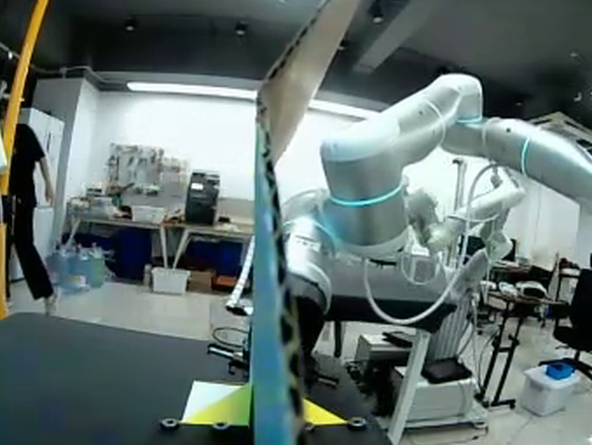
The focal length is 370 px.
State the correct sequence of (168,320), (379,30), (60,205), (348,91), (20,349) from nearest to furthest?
(20,349), (168,320), (379,30), (60,205), (348,91)

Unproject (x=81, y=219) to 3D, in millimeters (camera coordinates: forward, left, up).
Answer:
(4085, 2687, 90)

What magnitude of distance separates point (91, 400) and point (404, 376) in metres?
1.407

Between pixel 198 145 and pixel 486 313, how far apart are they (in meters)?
4.470

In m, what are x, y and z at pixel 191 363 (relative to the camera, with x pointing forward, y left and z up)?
(0.544, 0.167, -0.226)

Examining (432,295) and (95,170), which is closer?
(432,295)

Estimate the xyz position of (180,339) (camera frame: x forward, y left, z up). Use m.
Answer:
(0.643, 0.215, -0.218)

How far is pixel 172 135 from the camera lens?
4.826m

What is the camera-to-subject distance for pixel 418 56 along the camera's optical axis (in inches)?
173.13

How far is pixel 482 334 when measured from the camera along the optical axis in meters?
3.561

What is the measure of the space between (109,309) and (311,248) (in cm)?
308.7

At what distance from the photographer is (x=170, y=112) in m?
4.837

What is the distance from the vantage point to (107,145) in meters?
4.689

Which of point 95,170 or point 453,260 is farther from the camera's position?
point 95,170

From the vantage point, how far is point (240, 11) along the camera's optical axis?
12.609 ft

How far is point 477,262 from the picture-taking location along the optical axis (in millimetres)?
1722

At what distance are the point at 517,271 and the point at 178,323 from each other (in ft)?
14.929

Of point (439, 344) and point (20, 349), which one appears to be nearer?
point (20, 349)

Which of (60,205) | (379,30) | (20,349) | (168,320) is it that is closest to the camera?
(20,349)

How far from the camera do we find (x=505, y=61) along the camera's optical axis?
3783 mm

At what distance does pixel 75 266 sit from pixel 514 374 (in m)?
4.256

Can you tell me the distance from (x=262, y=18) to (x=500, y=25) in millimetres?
2732

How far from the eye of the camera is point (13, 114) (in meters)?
0.743
